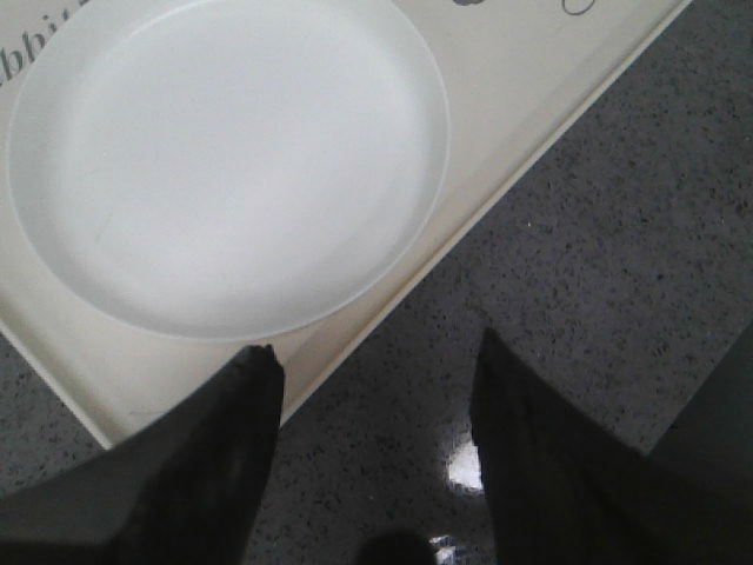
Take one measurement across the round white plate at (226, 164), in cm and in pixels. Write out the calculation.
Real size ~ 17.8 cm
Edges: (8, 170), (444, 170)
Size in the image = 444 - 8 = 436 px
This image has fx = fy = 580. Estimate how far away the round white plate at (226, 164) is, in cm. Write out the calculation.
Depth = focal length * real size / size in the image = 580 * 17.8 / 436 = 23.7 cm
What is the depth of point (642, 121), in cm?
26.6
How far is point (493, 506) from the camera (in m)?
0.11
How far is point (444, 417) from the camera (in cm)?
22.7
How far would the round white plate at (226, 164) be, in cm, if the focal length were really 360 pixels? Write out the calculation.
Depth = focal length * real size / size in the image = 360 * 17.8 / 436 = 14.7 cm
